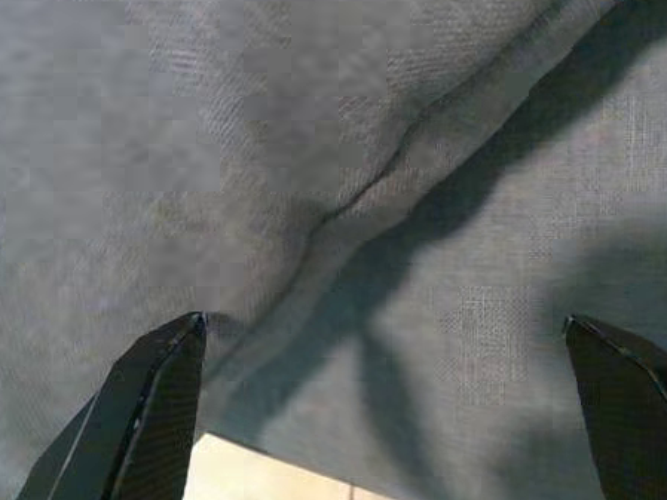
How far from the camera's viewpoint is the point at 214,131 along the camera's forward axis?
102mm

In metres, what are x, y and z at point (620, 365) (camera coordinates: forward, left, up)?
(0.094, -0.045, -0.018)

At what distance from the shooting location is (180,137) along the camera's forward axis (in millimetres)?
102

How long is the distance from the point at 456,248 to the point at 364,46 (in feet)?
0.31

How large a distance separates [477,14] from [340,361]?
0.13 m

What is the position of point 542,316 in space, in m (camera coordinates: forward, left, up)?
(0.170, -0.059, -0.019)

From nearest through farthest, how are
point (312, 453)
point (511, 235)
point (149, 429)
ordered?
point (149, 429)
point (511, 235)
point (312, 453)

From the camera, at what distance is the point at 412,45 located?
0.305ft

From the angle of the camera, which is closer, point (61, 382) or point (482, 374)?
point (61, 382)

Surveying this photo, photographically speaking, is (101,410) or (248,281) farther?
(248,281)

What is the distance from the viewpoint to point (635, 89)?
5.82 inches

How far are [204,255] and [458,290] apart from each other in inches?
3.64

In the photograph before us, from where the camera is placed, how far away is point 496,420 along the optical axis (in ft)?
0.60

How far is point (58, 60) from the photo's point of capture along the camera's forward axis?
0.316 feet

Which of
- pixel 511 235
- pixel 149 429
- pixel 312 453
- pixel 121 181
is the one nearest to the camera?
pixel 149 429

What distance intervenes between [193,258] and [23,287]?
0.03 meters

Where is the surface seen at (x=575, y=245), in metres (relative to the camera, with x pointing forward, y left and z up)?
(0.163, -0.066, 0.001)

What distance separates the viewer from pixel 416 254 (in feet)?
0.60

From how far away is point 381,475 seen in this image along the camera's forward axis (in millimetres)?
211

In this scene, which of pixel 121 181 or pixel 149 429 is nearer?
pixel 149 429

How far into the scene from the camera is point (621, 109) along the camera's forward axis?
0.15 metres

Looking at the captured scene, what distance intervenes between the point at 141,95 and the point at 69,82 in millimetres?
12
